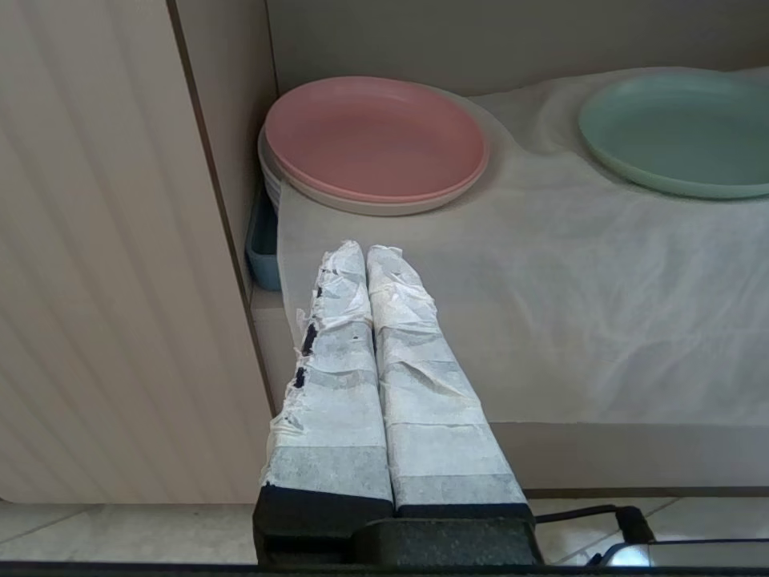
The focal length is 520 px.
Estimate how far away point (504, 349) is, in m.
0.441
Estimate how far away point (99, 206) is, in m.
0.339
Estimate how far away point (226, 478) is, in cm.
60.1
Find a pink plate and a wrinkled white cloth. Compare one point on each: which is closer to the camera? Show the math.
Pink plate: at (375, 141), depth ≈ 47.5 cm
Wrinkled white cloth: at (635, 301), depth ≈ 41.4 cm
Depths: 41.4 < 47.5
Answer: wrinkled white cloth
